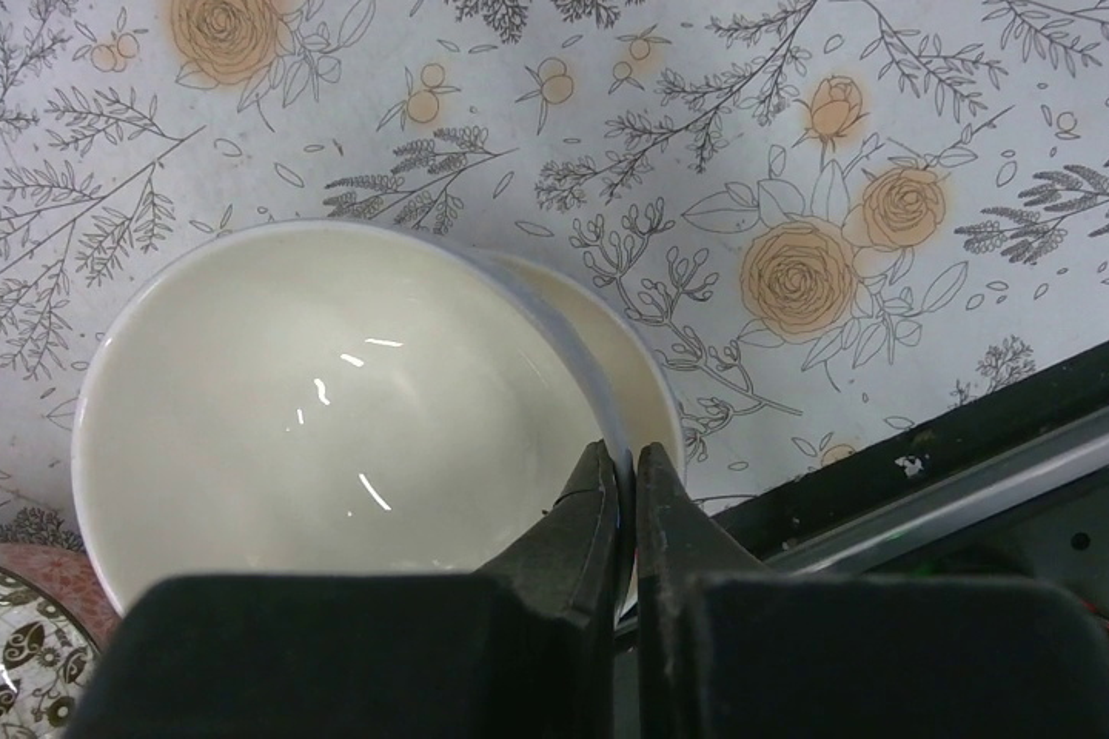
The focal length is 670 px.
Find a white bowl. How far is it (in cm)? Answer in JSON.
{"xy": [347, 407], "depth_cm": 16.1}
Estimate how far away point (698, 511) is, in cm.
10.3
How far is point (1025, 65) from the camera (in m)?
0.210
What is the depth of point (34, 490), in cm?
26.5
